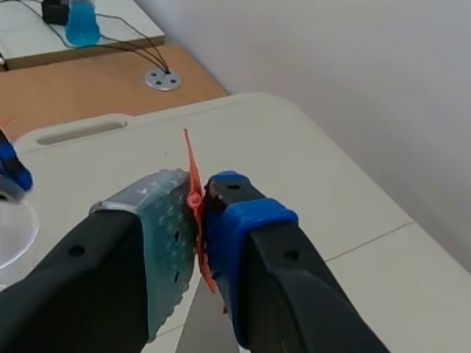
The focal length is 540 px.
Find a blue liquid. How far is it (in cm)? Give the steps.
Position in the image: (81, 29)
Endpoints: (82, 0), (82, 45)
Size in pixels = 45 − 0 = 45 px
Real size ≈ 8.9 cm
Depth = focal length × real size ÷ size in pixels = 540 × 8.9 ÷ 45 = 106.8 cm
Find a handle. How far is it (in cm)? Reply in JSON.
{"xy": [86, 127], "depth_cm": 61.4}
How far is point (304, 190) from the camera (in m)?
0.593
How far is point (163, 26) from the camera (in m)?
1.222
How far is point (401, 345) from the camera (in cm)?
47.1
